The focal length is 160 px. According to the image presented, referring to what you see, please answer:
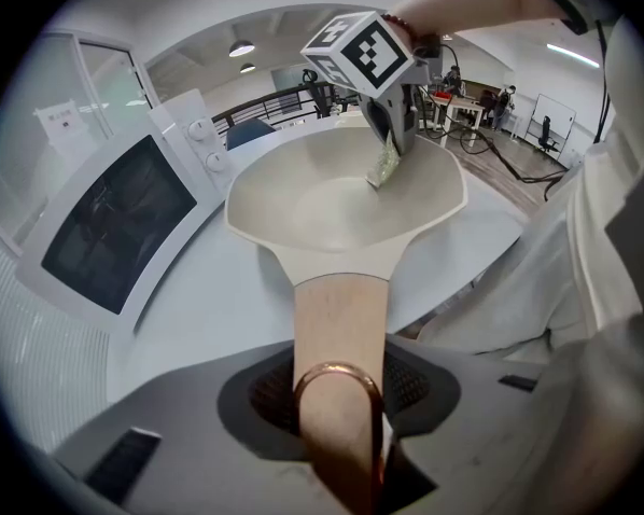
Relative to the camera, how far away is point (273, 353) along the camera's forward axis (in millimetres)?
82

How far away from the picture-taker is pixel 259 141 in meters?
0.667

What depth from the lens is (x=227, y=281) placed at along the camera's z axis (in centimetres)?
23.0

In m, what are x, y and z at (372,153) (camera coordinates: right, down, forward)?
(0.094, -0.200, 0.269)

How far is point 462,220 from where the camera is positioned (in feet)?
0.693

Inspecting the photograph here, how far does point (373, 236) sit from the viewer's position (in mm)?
214

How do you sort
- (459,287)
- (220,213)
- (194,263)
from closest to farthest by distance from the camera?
1. (459,287)
2. (194,263)
3. (220,213)

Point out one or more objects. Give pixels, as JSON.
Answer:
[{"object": "copper hanging ring", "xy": [338, 370]}]

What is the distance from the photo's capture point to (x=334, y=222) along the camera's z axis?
9.64 inches

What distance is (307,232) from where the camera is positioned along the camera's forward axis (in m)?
0.245

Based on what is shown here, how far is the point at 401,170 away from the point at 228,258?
0.322 metres

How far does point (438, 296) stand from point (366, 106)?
0.278m

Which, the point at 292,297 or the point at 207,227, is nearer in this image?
the point at 292,297

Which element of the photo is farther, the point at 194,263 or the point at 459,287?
the point at 194,263

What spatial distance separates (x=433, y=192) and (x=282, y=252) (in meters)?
0.207

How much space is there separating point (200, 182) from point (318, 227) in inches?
10.37

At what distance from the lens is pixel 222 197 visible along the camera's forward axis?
33.1cm

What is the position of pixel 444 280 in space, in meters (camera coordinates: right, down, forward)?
(0.154, 0.030, 0.172)
